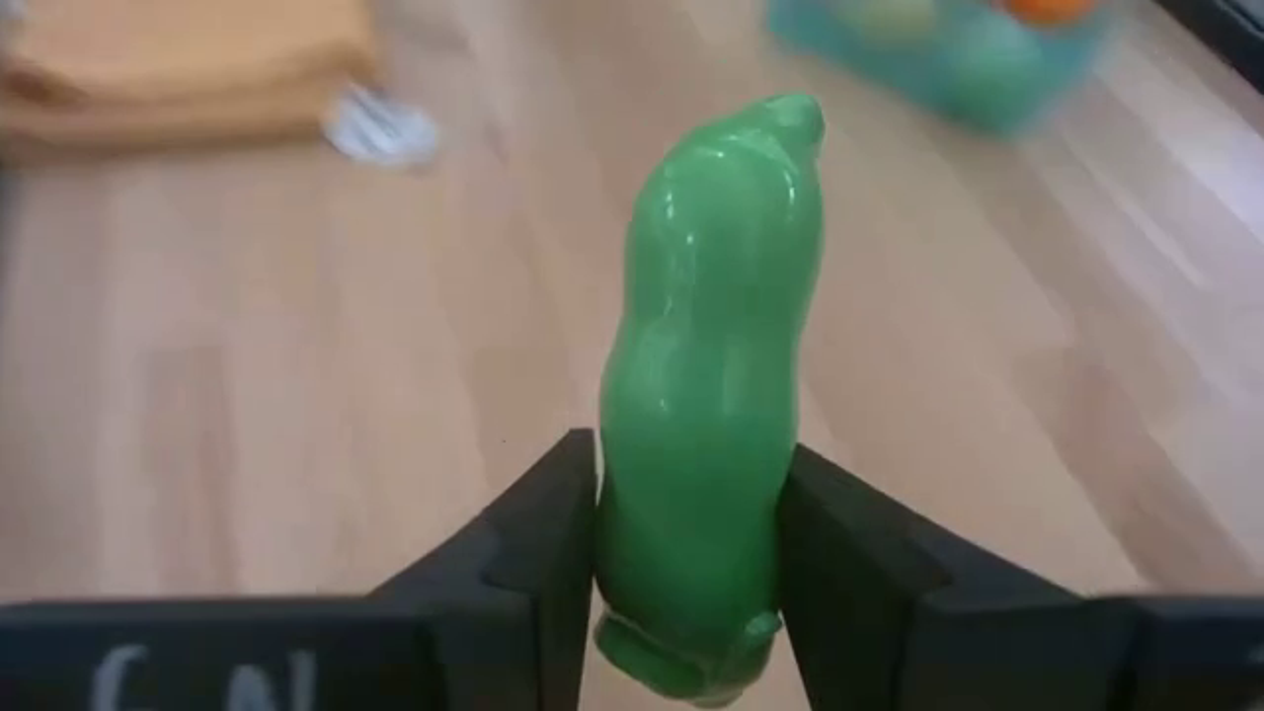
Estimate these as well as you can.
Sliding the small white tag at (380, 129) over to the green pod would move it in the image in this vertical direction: down.
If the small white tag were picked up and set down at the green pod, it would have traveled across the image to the right.
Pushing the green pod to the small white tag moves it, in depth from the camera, farther
